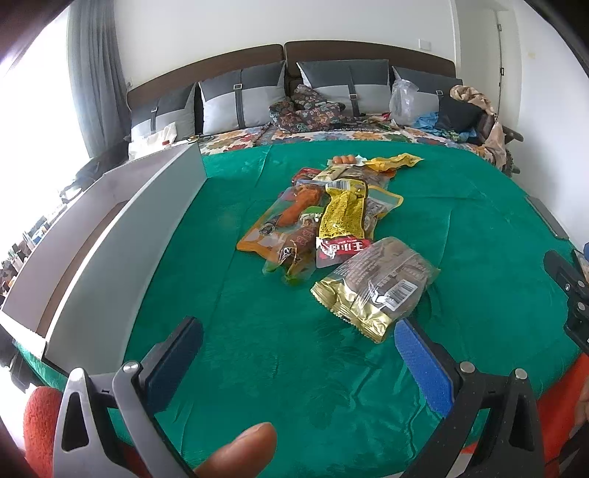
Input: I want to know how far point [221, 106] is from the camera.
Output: 109 cm
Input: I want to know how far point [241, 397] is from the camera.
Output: 16 cm
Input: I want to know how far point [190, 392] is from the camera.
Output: 16 cm
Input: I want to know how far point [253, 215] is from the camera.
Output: 34 cm
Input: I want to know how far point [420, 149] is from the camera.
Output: 54 cm
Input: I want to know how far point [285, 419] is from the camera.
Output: 14 cm
